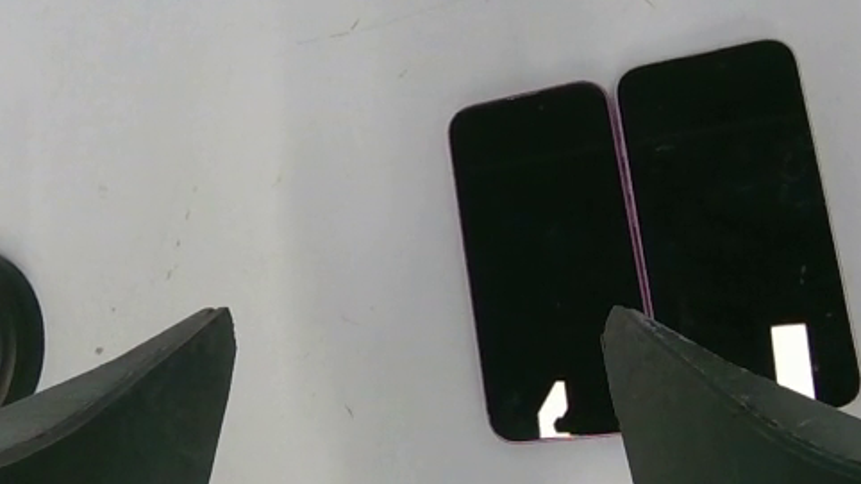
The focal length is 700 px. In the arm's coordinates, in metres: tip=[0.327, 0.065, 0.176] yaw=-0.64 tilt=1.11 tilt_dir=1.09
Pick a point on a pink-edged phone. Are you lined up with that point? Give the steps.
Pink-edged phone: at (543, 259)
Where the gripper would land if lowered vertically: (533, 355)
Offset right in the picture ≈ 0.006 m
Offset up in the picture ≈ 0.038 m
Picture right, in the arm's axes = (cos(yaw), sin(yaw)) = (cos(-0.64), sin(-0.64)) = (0.802, -0.597)
Picture up, in the arm's axes = (-sin(yaw), cos(yaw)) = (0.597, 0.802)
Move = offset right * picture right + offset up * picture up = 0.006 * (0.802, -0.597) + 0.038 * (0.597, 0.802) = (0.027, 0.027) m
Goal = tip + move = (0.327, 0.065) + (0.027, 0.027) = (0.354, 0.092) m
Distance to move = sqrt(0.027^2 + 0.027^2) = 0.038 m
Lined up (within 0.02 m)? 0.038 >= 0.02, so no
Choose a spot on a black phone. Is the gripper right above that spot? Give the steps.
Black phone: at (733, 215)
Where the gripper would land if lowered vertically: (533, 355)
Offset right in the picture ≈ 0.081 m
Offset up in the picture ≈ 0.052 m
Picture right, in the arm's axes = (cos(yaw), sin(yaw)) = (cos(-0.64), sin(-0.64)) = (0.802, -0.597)
Picture up, in the arm's axes = (-sin(yaw), cos(yaw)) = (0.597, 0.802)
Move = offset right * picture right + offset up * picture up = 0.081 * (0.802, -0.597) + 0.052 * (0.597, 0.802) = (0.096, -0.007) m
Goal = tip + move = (0.327, 0.065) + (0.096, -0.007) = (0.423, 0.058) m
Distance to move = sqrt(0.096^2 + (-0.007)^2) = 0.096 m
Lined up (within 0.02 m)? 0.096 >= 0.02, so no
